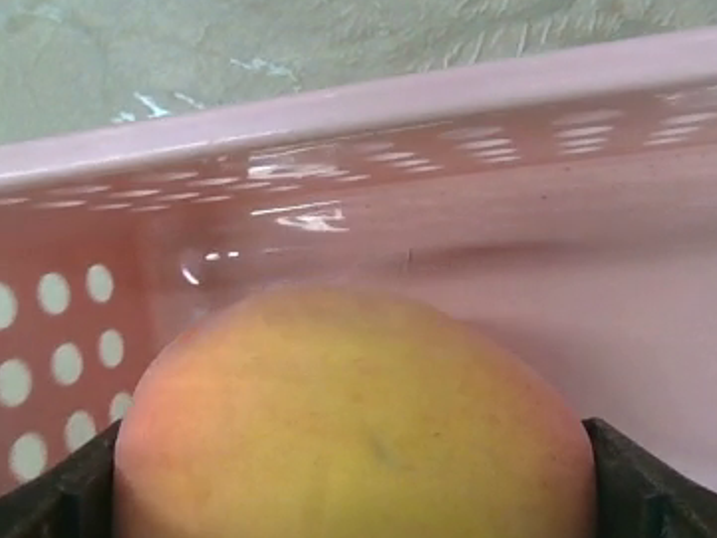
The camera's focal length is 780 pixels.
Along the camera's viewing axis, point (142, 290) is 7 inches out.
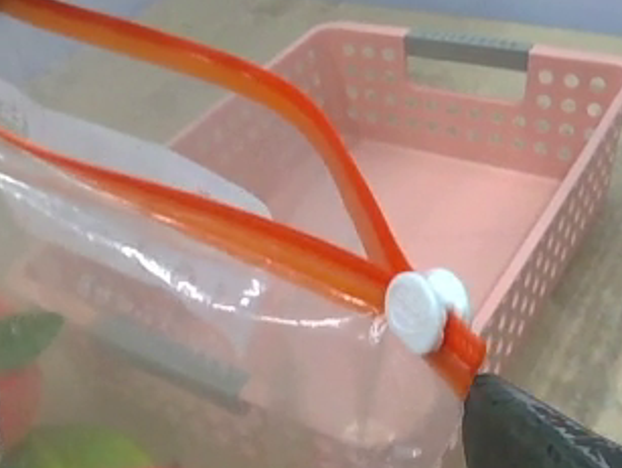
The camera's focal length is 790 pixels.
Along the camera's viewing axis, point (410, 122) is 21 inches out.
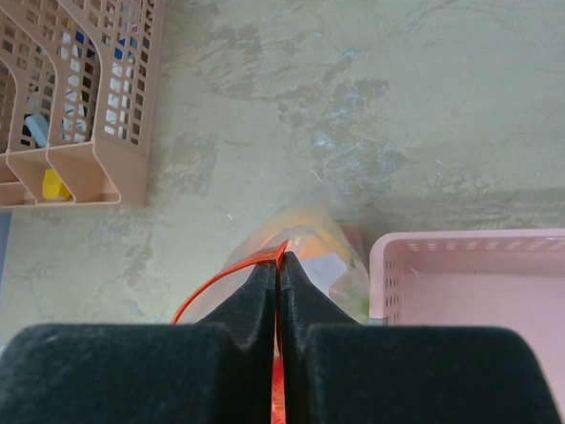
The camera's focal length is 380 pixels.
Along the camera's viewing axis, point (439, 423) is 1 inch out.
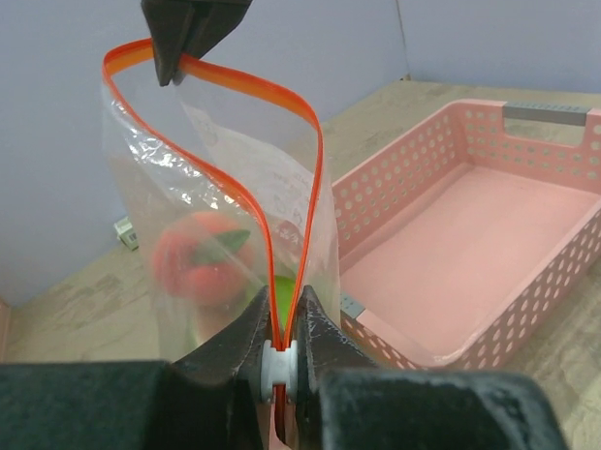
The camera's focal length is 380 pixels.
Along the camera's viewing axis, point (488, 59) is 26 inches out.
